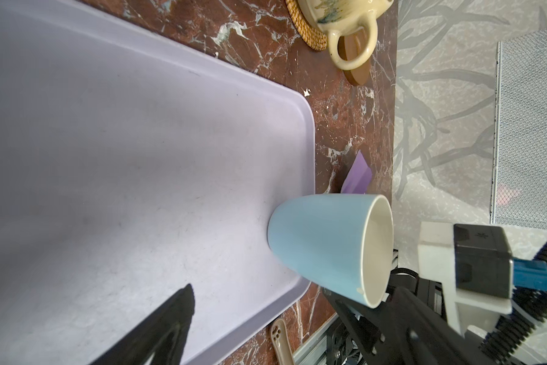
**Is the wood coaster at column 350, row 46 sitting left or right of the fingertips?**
The wood coaster at column 350, row 46? right.

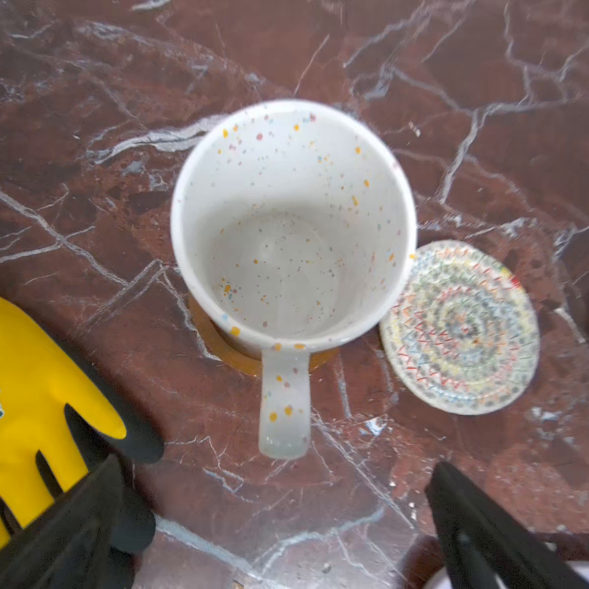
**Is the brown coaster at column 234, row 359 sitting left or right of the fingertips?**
The brown coaster at column 234, row 359? left.

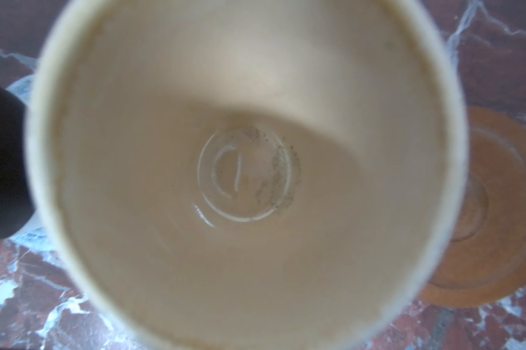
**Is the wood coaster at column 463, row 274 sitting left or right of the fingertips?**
The wood coaster at column 463, row 274? right.

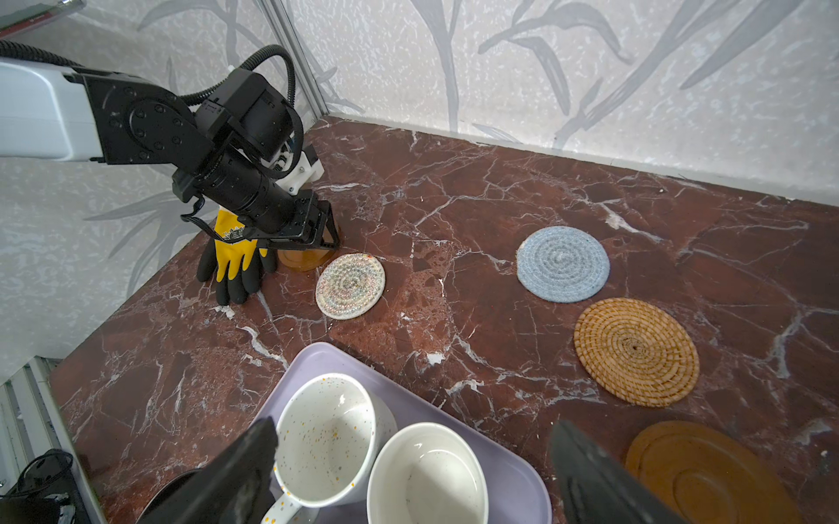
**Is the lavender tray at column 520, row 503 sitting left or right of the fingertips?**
The lavender tray at column 520, row 503? right.

